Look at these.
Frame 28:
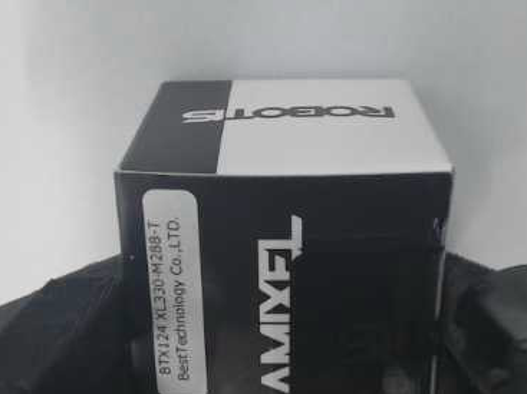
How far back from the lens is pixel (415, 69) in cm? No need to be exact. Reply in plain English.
I'd estimate 18 cm.
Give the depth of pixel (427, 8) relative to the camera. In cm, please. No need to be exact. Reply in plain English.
Its depth is about 18 cm.
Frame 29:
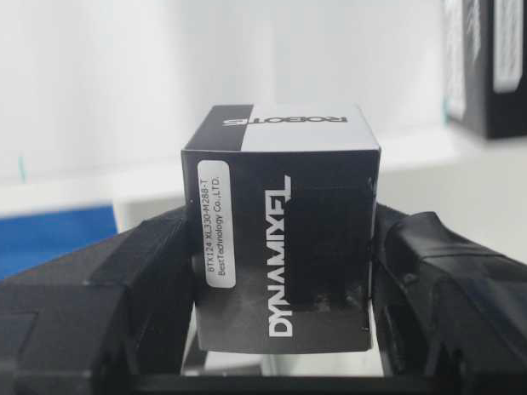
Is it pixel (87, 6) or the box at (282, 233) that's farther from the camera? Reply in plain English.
Pixel (87, 6) sits farther back.
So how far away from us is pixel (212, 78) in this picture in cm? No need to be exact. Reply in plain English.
The depth is 25 cm.
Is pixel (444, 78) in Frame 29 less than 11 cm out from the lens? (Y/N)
N
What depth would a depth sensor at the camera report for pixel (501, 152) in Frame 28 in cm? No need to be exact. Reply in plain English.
Somewhere near 19 cm.
